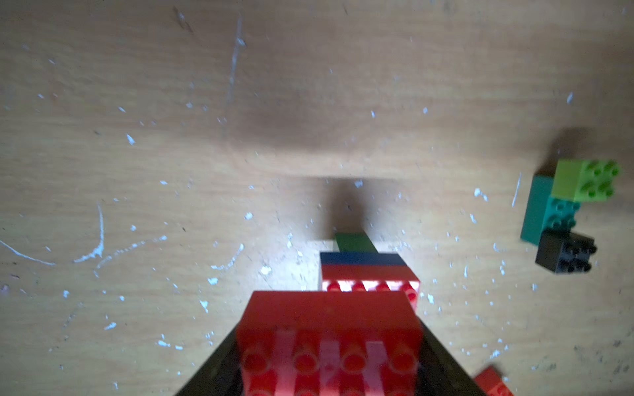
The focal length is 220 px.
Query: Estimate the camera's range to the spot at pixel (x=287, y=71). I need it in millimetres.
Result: 174
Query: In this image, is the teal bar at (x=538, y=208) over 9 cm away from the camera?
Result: Yes
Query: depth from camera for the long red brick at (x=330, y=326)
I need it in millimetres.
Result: 69
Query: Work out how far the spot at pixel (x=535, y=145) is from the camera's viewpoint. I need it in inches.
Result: 8.1
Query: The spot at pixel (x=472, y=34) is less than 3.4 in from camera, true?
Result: No
